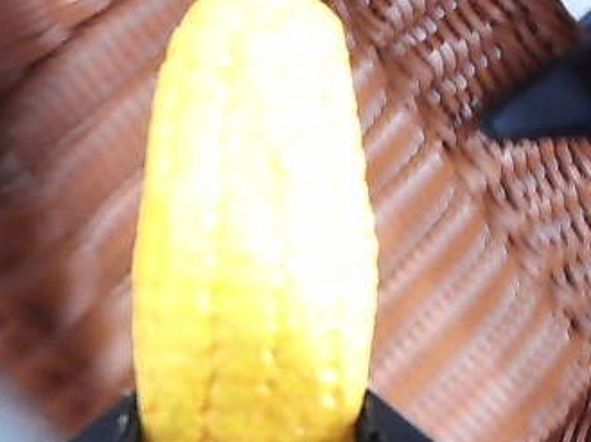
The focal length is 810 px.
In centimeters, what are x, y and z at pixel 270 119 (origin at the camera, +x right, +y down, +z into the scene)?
(-0.3, -1.3, 10.5)

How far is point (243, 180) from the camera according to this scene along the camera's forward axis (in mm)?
102

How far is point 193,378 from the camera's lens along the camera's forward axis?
10.1cm

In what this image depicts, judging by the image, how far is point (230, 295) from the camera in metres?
0.100

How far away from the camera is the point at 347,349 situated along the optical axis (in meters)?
0.105

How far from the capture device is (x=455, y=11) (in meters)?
0.315

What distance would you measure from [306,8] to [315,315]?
0.145 ft

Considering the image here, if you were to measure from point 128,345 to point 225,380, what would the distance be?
20.9 centimetres

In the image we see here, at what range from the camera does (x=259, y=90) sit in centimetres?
10.6

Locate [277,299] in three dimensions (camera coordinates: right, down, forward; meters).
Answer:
(-0.002, 0.010, 0.100)

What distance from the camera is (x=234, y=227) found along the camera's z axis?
10.1 centimetres

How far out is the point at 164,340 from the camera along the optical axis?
0.102 m

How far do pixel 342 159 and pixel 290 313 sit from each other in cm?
2.3

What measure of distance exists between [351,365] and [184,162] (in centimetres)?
3.4

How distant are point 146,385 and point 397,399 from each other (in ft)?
0.742

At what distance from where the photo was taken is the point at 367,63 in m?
0.352

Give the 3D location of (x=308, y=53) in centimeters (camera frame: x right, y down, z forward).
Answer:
(0.2, -2.3, 11.1)
